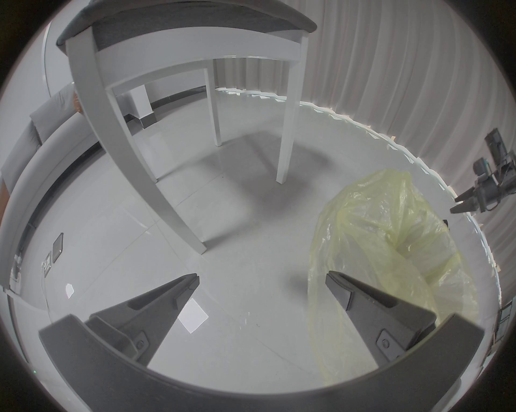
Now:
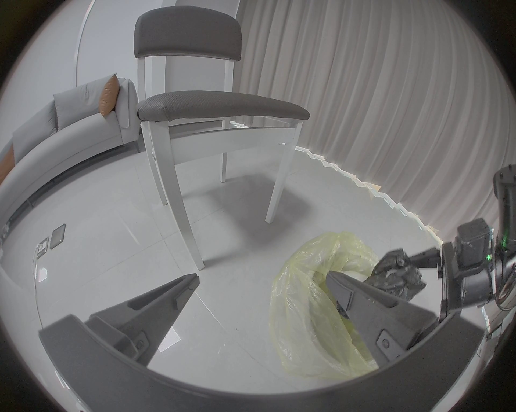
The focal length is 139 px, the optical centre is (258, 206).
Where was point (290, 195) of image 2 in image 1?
[302, 150]
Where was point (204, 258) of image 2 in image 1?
[204, 239]
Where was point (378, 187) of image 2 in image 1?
[395, 139]
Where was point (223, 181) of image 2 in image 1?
[218, 144]
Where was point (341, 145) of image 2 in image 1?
[350, 94]
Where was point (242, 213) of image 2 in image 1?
[246, 176]
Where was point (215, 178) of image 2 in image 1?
[209, 143]
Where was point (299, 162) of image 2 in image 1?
[305, 116]
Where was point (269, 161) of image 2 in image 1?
[270, 118]
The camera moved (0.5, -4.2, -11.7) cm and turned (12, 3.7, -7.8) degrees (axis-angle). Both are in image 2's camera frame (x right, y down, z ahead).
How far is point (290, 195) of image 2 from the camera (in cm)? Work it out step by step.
Same point in image 1: (302, 150)
Lens distortion: small
Corrected for the turn = (302, 150) rotated by (-12, -3.7, 7.8) degrees = (295, 188)
Disparity in y = 188 - 195 = -7 px, too small to triangulate
Depth by eye ≈ 78.1 cm
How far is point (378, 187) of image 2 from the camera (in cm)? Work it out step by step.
Same point in image 1: (395, 139)
Lens distortion: too large to triangulate
Depth by eye ≈ 104.5 cm
